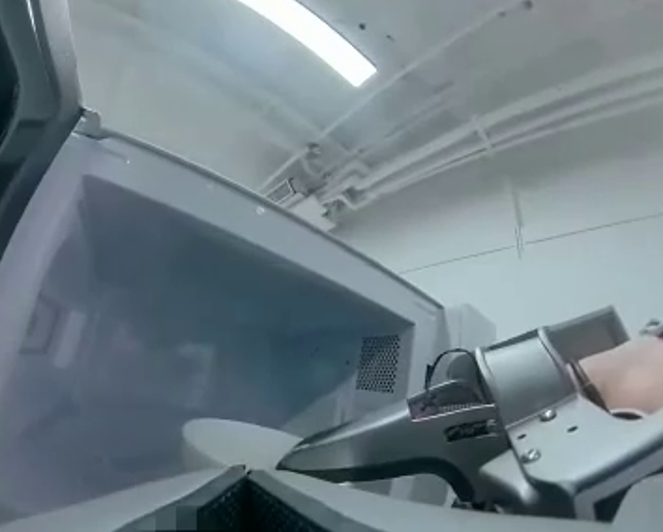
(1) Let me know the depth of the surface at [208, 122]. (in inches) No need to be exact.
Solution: 112 in
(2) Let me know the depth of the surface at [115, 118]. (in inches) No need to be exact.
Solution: 105 in
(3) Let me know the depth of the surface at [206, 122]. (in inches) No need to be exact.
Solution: 112 in
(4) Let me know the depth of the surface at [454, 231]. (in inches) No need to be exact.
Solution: 95 in
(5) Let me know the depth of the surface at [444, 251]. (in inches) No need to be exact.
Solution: 93 in
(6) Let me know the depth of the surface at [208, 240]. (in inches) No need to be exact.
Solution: 7 in
